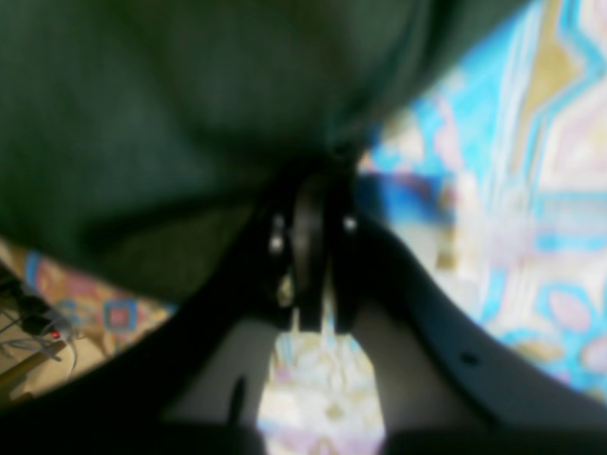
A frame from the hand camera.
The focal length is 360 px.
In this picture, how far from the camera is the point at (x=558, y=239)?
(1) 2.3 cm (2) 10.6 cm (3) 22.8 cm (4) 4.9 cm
(2)
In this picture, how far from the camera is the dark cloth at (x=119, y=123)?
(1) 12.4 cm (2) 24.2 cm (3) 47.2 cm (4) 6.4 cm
(1)
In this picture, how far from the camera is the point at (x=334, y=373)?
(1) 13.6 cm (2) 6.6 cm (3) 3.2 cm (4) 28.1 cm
(1)
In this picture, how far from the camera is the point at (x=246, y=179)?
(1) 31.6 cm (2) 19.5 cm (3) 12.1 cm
(3)
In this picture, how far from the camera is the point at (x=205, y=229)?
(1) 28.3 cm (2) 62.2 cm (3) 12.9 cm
(3)
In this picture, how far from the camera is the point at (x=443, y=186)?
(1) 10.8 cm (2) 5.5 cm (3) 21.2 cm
(1)
